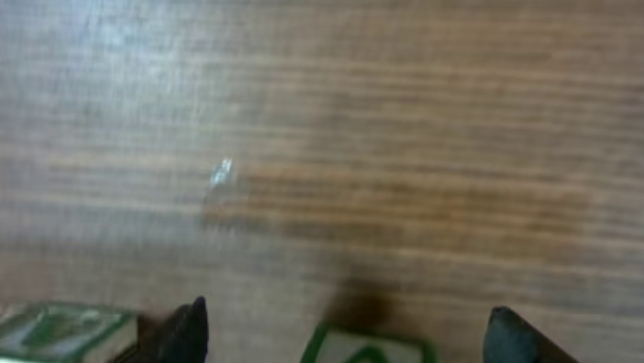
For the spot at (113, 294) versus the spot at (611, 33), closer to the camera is the spot at (611, 33).
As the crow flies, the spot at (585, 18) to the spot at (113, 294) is 134 millimetres.
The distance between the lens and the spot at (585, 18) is 109 millimetres.
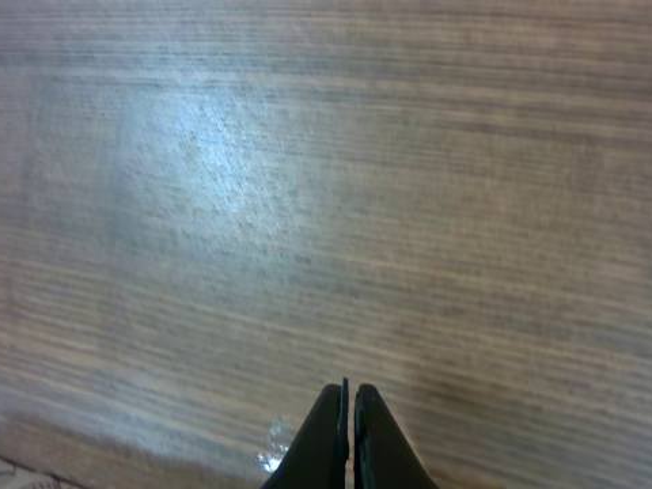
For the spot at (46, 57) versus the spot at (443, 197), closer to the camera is the spot at (443, 197).
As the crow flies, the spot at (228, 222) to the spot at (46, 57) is 91 millimetres.
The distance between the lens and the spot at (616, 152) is 104 millimetres.
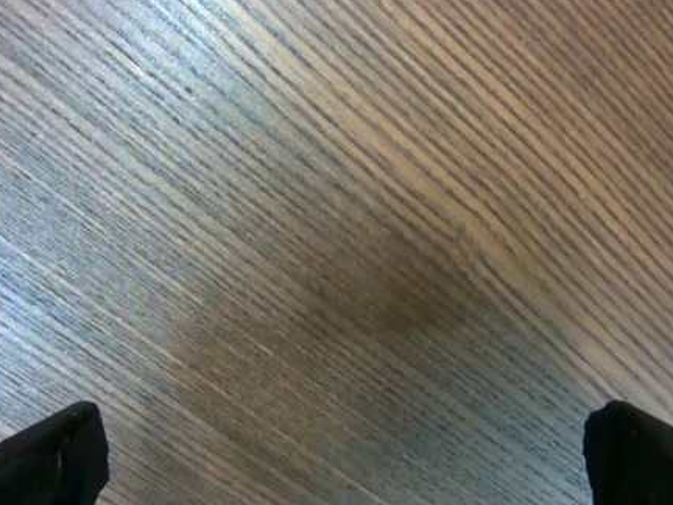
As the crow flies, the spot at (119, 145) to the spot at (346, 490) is 99 millimetres.
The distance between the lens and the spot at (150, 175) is 116 millimetres.
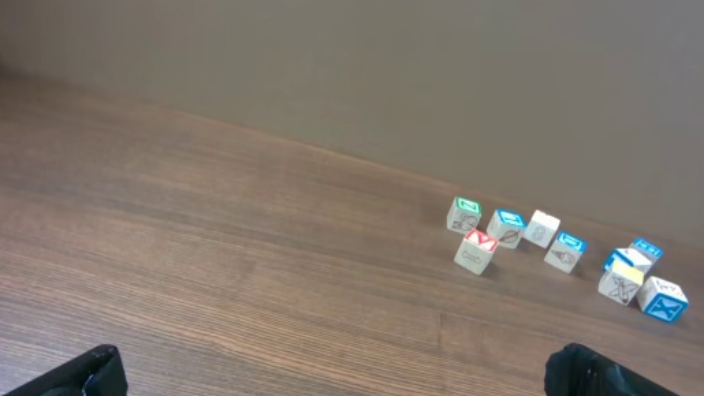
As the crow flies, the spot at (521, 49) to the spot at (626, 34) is 117 millimetres.
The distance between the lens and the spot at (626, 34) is 519 millimetres.
